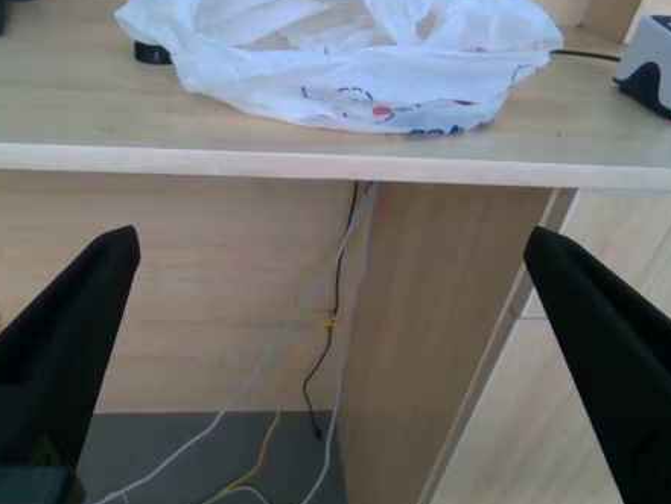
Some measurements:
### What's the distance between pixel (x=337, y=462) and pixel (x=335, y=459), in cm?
0.8

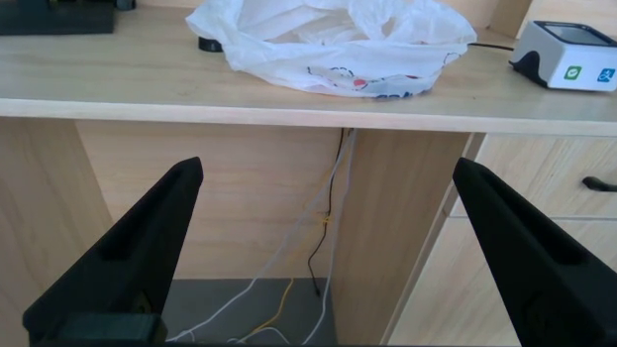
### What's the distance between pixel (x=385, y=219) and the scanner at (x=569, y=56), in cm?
38.5

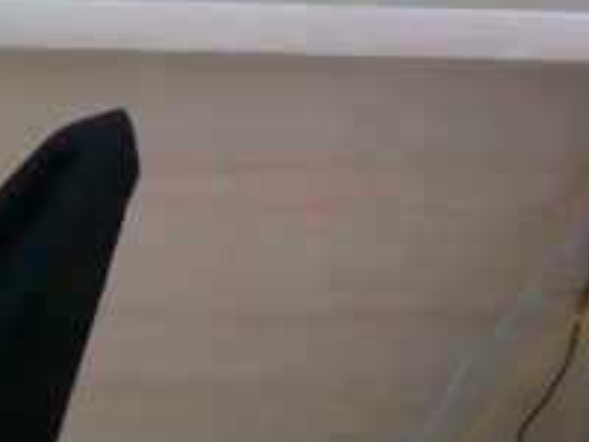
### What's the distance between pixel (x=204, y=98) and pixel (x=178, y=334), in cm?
31.8

